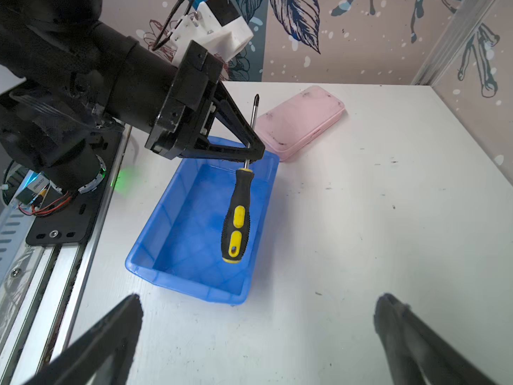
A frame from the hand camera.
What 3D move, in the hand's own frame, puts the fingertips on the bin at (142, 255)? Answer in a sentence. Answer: Measured from the fingertips in the gripper frame, the bin at (142, 255) lies 13.5 centimeters left, 11.2 centimeters down and 13.8 centimeters forward.
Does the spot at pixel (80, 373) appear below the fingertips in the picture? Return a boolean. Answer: True.
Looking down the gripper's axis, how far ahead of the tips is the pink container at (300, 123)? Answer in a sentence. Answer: The forward offset of the pink container at (300, 123) from the gripper's fingertips along the approach axis is 37.3 centimeters.
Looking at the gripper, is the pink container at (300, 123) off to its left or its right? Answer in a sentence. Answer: The pink container at (300, 123) is positioned to the gripper's right.
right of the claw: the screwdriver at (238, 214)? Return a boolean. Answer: false
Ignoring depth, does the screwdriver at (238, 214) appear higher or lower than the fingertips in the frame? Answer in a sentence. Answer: In the frame, the screwdriver at (238, 214) appears higher than the fingertips.
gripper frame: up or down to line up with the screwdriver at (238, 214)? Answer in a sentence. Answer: In the gripper's frame, pointing straight at the screwdriver at (238, 214) requires the gripper to move down.
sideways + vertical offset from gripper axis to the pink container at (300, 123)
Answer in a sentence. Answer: Aligning the claw with the pink container at (300, 123) in the gripper frame takes 7.3 centimeters right and 3.5 centimeters down.
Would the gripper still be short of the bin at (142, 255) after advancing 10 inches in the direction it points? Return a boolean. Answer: false
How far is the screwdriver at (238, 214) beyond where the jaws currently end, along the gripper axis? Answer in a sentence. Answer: The gripper's remaining advance to be level with the screwdriver at (238, 214) is 11.8 centimeters.
